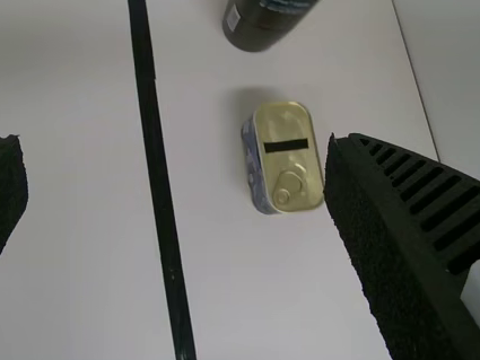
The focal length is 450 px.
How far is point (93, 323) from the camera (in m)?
0.361
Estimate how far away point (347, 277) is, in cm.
42.5
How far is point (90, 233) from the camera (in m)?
0.380
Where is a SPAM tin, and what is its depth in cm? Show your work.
Position in the image: (278, 135)
Edge pixels: (274, 103), (290, 212)
Size in the image = sqrt((290 - 274)^2 + (212 - 103)^2) = 110 px
True size: about 9.8 cm
Depth = focal length * true size / size in the image = 450 * 9.8 / 110 = 40.1 cm
